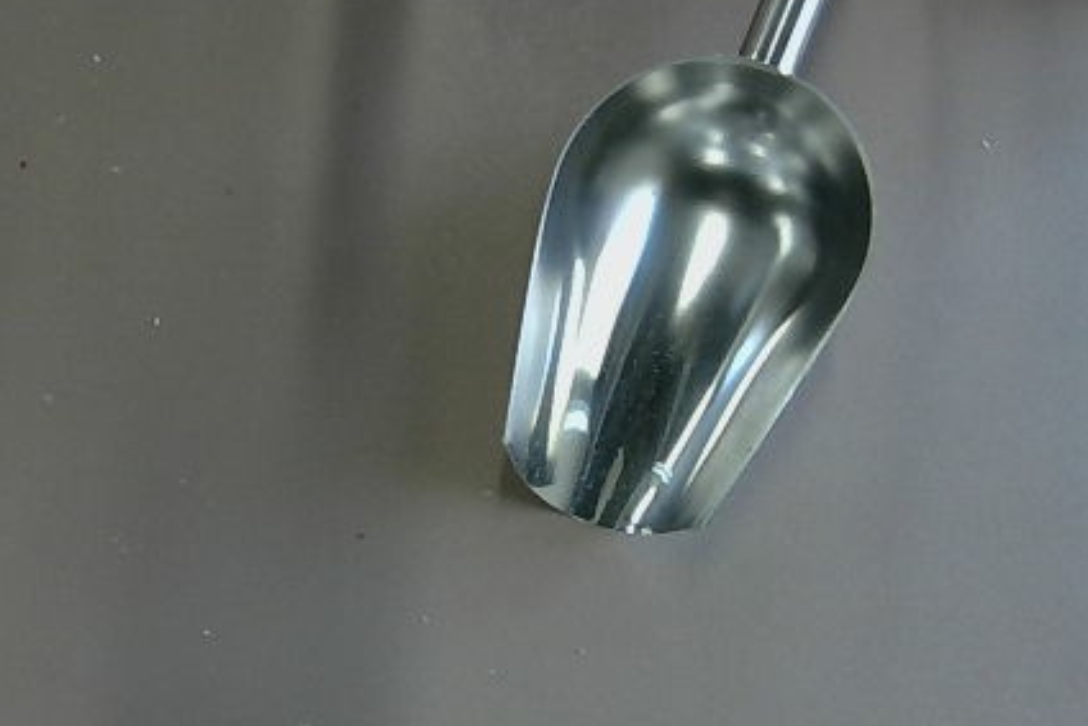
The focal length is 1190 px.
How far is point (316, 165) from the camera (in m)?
0.402
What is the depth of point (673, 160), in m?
0.378
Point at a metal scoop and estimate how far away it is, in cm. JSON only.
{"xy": [686, 319], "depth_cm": 38.0}
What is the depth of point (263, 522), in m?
0.385
